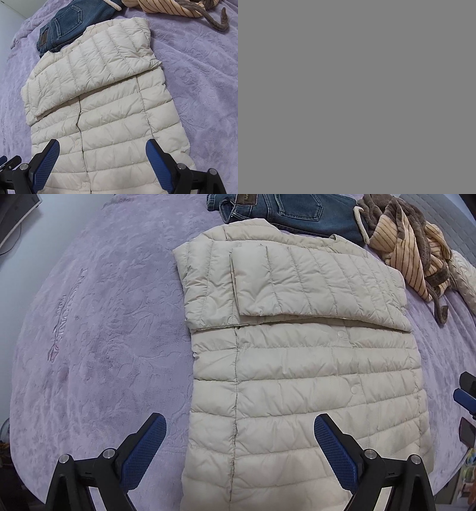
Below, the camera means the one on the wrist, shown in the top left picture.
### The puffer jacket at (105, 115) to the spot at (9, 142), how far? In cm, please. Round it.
50 centimeters

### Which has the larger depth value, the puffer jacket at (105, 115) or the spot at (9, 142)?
the spot at (9, 142)

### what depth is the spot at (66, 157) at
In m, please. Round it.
0.22 meters

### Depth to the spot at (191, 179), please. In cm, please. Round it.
6 centimeters

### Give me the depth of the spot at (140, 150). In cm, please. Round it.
19 centimeters

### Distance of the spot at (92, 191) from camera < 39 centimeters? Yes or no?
yes

